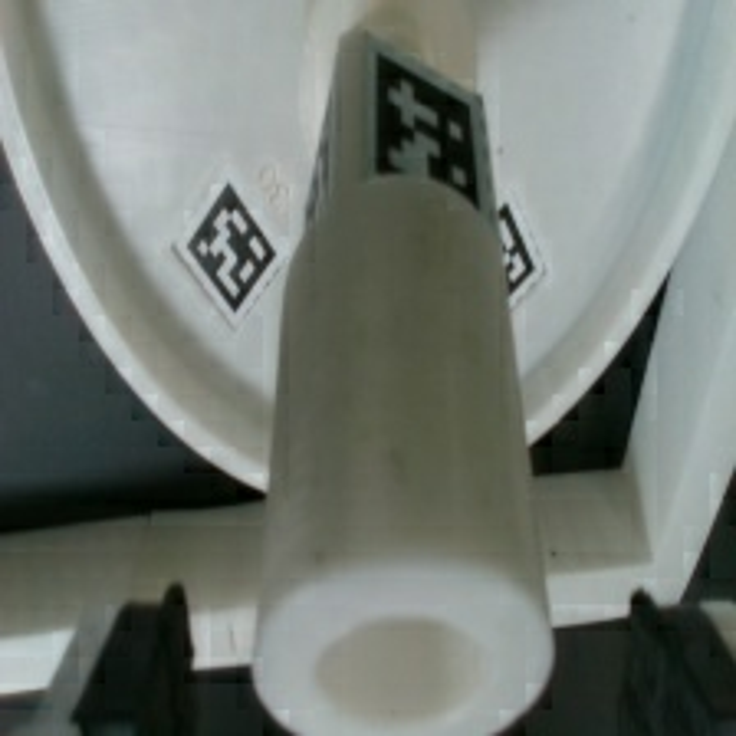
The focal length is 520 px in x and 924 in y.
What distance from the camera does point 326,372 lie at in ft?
0.24

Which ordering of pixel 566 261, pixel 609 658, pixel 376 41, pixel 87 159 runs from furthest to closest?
pixel 609 658
pixel 566 261
pixel 87 159
pixel 376 41

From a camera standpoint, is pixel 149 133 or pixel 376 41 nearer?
pixel 376 41

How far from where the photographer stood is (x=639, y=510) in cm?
21.4

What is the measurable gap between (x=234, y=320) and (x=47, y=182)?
58 mm

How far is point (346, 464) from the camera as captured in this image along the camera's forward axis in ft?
0.21

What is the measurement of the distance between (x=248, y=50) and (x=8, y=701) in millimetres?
222

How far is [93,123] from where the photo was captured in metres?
0.15

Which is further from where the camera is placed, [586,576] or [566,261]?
[586,576]

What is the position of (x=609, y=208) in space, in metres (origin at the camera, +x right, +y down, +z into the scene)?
(0.078, -0.029, 0.172)

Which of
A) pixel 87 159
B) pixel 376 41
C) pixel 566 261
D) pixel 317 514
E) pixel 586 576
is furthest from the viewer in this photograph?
pixel 586 576

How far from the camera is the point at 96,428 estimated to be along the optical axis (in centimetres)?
19.5

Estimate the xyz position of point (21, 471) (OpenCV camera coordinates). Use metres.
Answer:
(-0.135, 0.024, 0.199)

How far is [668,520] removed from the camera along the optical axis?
19.9 centimetres

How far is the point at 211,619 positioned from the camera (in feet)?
0.65

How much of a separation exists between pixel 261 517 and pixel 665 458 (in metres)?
0.16

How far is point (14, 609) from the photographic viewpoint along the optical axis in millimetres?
196

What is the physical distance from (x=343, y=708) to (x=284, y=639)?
0.02m

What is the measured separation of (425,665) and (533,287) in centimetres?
11.6

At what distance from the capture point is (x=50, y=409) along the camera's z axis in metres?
0.19

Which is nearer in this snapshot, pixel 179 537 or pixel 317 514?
pixel 317 514

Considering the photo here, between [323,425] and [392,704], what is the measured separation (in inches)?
1.28

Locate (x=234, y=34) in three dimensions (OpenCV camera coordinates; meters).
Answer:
(-0.038, -0.050, 0.142)
